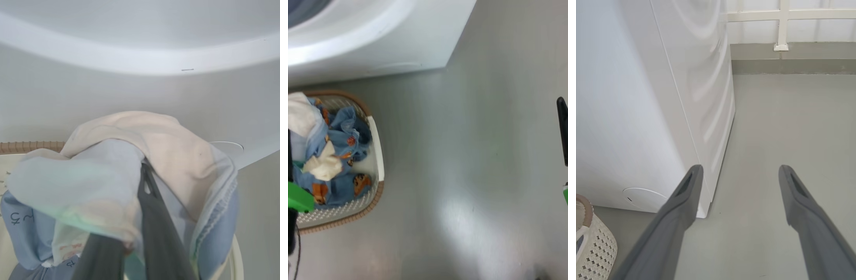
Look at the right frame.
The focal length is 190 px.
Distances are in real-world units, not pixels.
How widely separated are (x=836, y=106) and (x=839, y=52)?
33.0cm

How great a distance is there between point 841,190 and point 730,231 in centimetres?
26.9

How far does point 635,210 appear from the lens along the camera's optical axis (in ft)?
1.47

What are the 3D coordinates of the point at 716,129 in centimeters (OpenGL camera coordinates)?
(0.1, 2.5, -44.6)

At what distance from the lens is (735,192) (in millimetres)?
462

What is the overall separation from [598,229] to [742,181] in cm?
30.3

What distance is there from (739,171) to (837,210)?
9.33 inches

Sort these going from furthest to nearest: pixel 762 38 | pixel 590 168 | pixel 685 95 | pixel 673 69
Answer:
1. pixel 762 38
2. pixel 590 168
3. pixel 685 95
4. pixel 673 69

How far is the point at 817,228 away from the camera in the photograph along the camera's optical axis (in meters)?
0.06

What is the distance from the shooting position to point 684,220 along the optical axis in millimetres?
79

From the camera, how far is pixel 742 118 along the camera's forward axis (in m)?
0.66

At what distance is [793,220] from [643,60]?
18.2 cm

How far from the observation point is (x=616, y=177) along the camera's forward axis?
349 millimetres

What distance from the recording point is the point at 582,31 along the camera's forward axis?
0.557ft

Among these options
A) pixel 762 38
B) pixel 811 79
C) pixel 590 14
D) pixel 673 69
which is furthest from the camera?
pixel 762 38

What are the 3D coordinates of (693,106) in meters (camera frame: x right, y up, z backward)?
(-0.035, 0.052, -0.308)

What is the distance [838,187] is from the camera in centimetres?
42.4

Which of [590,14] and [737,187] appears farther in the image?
[737,187]

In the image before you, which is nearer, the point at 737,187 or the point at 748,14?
the point at 737,187

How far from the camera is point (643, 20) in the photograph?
179 millimetres

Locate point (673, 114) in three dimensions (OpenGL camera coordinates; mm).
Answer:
(-52, 31, -246)

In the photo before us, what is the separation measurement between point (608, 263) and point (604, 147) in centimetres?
23.9

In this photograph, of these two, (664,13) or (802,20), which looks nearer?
(664,13)
